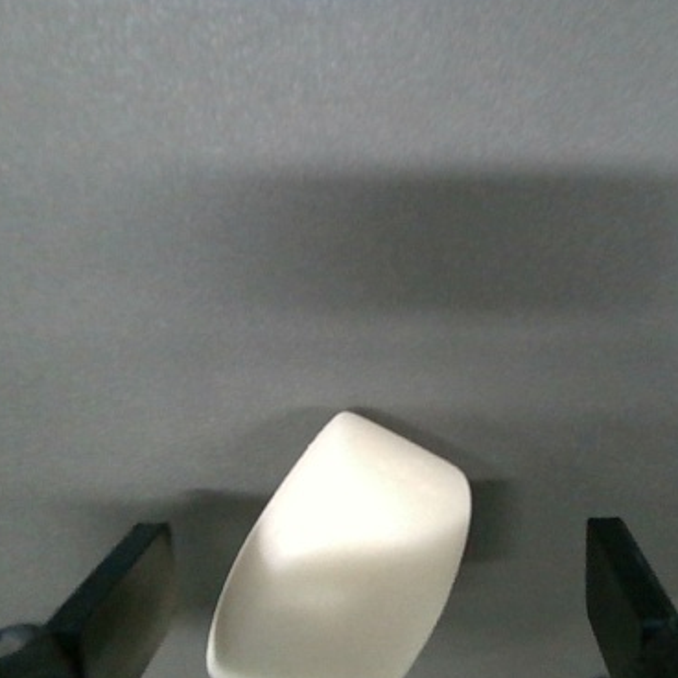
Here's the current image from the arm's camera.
Seen from the camera, the bun at pixel x=343, y=575 lies at a depth of 13.8 centimetres.
